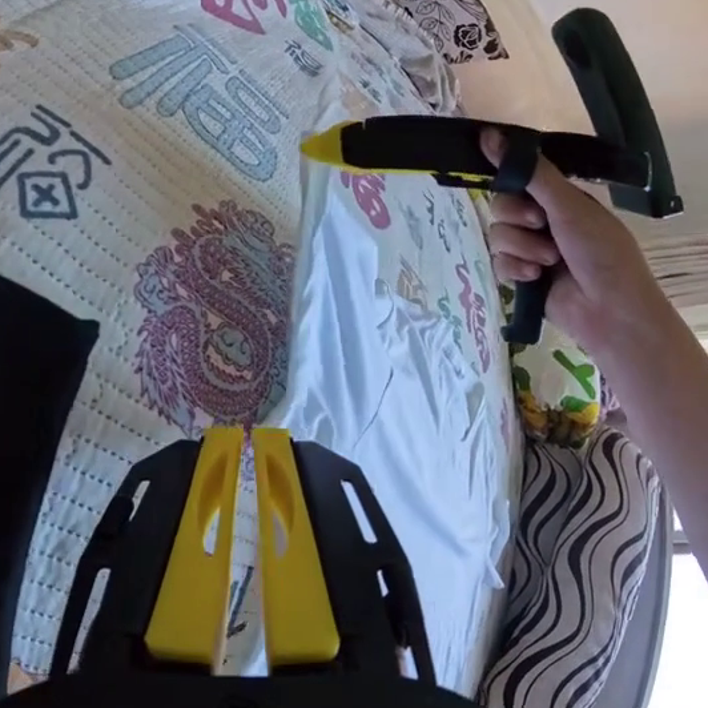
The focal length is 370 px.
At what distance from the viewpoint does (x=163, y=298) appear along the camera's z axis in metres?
0.199

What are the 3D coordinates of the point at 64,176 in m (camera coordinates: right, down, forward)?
(-0.151, -0.109, 0.156)

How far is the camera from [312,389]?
0.294 m

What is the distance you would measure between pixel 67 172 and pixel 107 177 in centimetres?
2.6

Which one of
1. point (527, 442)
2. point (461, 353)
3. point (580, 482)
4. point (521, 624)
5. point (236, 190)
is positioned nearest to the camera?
point (236, 190)

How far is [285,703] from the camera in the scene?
39 mm

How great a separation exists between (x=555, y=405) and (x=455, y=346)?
73.1cm

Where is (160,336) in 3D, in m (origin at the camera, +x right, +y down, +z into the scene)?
(-0.108, -0.013, 0.192)

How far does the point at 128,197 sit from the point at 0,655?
248 mm

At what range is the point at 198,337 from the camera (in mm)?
215

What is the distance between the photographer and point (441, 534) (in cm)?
47.9

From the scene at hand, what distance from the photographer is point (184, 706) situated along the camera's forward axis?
0.111 ft

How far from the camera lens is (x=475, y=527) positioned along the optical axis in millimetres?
617

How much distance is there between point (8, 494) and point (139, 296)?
129 millimetres

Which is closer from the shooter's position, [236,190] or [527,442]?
[236,190]

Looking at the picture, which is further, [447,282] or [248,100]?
[447,282]

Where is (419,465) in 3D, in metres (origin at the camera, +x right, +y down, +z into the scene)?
(0.083, 0.130, 0.443)

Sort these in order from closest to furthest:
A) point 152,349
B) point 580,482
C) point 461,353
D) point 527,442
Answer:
point 152,349
point 461,353
point 580,482
point 527,442

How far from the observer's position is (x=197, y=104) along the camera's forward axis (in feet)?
0.868

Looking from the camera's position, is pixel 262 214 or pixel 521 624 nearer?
pixel 262 214

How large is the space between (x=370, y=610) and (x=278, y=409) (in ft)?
0.664

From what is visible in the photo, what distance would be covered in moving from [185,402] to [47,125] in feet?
0.630

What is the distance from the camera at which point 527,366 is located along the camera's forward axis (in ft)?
4.033
